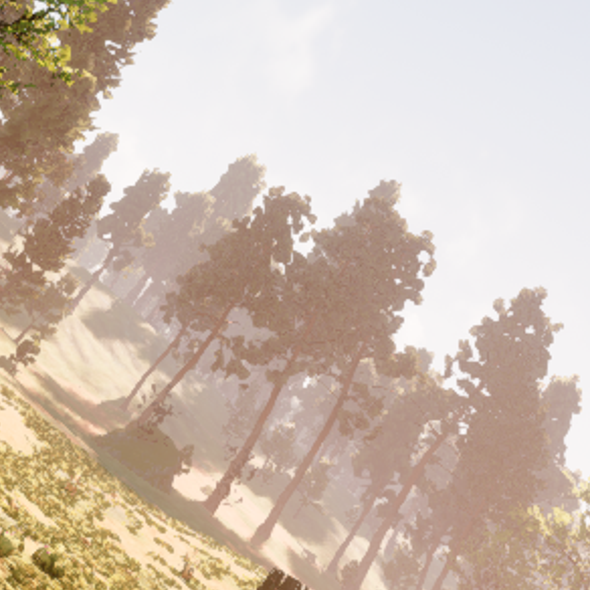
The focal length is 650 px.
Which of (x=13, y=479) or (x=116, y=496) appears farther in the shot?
(x=116, y=496)

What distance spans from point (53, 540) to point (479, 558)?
206ft

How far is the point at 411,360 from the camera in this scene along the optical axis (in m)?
70.5

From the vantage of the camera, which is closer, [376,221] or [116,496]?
[116,496]

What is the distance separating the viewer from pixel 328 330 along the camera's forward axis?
70216 mm

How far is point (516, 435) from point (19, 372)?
54.9m

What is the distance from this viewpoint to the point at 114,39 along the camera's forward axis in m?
49.1

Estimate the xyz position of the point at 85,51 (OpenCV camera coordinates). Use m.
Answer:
(-16.81, -19.63, 47.82)

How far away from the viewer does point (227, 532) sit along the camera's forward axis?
56.7 metres

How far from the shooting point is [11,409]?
31.4 meters

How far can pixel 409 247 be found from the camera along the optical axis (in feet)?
265

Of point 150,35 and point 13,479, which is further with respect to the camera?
point 150,35

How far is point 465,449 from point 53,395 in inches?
1962

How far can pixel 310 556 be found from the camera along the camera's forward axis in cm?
8218

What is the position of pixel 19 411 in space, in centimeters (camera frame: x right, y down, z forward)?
(-1384, 557, 3249)

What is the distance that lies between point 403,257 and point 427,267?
11.4ft

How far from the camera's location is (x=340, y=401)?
7134 centimetres

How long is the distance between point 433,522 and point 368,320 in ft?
90.2

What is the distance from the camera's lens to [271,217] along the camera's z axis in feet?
219

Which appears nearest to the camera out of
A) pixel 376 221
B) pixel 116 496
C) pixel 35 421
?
pixel 116 496

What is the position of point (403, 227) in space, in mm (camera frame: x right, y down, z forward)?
(11742, -8196, 74146)

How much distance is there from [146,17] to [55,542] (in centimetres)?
4517

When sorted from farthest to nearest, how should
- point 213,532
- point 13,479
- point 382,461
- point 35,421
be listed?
point 382,461 > point 213,532 > point 35,421 > point 13,479
